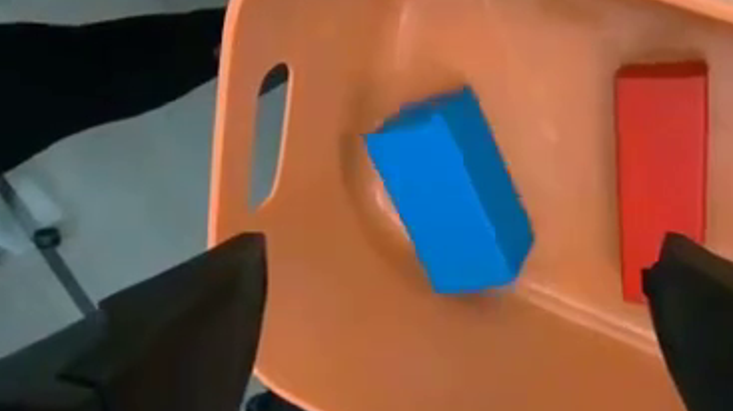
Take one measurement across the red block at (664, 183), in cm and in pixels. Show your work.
True size ≈ 2.4 cm
Opposite edges: (618, 183), (706, 183)
Apparent size = 706 - 618 = 88 px
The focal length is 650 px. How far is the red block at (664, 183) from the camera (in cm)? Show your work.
Distance from the camera = focal length * true size / apparent size = 650 * 2.4 / 88 = 17.7 cm
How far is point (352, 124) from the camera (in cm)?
22.0
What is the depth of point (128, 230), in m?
1.779
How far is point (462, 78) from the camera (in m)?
0.216
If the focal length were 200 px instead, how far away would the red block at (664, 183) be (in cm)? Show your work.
Distance from the camera = focal length * true size / apparent size = 200 * 2.4 / 88 = 5.5 cm
